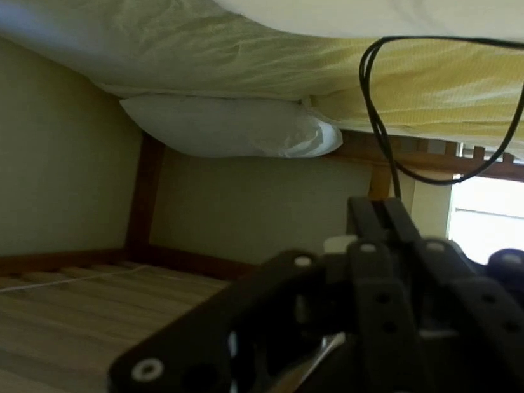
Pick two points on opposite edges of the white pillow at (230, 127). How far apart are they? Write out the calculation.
Actual span ~ 64.3 cm
Opposite edges: (137, 123), (340, 133)
Span in the image = sqrt((340 - 137)**2 + (133 - 123)**2) = 203 px
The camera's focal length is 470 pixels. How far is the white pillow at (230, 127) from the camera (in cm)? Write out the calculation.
Distance = focal length * actual span / span in the image = 470 * 64.3 / 203 = 148.9 cm
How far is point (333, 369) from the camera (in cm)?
8.7
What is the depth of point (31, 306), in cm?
102.9
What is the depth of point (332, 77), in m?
1.051
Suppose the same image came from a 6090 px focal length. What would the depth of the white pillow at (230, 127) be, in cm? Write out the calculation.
Distance = focal length * actual span / span in the image = 6090 * 64.3 / 203 = 1929.0 cm
